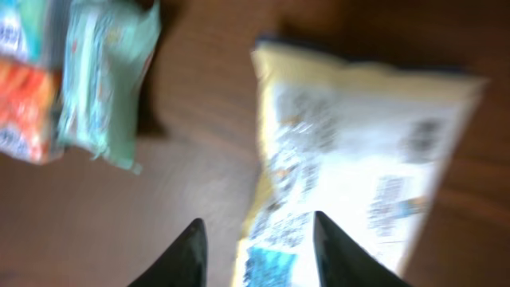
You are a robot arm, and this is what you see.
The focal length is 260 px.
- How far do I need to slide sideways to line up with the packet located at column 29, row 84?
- For the packet located at column 29, row 84: 16.3 centimetres left.
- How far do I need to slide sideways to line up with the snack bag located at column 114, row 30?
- For the snack bag located at column 114, row 30: 8.4 centimetres left.
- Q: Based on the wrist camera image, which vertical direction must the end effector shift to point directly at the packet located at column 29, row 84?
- Head up to aim at the packet located at column 29, row 84.
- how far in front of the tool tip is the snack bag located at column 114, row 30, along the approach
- Looks like 9.7 centimetres.
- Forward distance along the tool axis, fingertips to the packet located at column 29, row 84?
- It's 11.3 centimetres.
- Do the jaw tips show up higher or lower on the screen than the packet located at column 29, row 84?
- The jaw tips are lower in the frame.
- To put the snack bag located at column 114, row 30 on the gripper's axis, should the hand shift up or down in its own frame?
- To aim directly at the snack bag located at column 114, row 30, the end effector must shift, in its own frame, up.
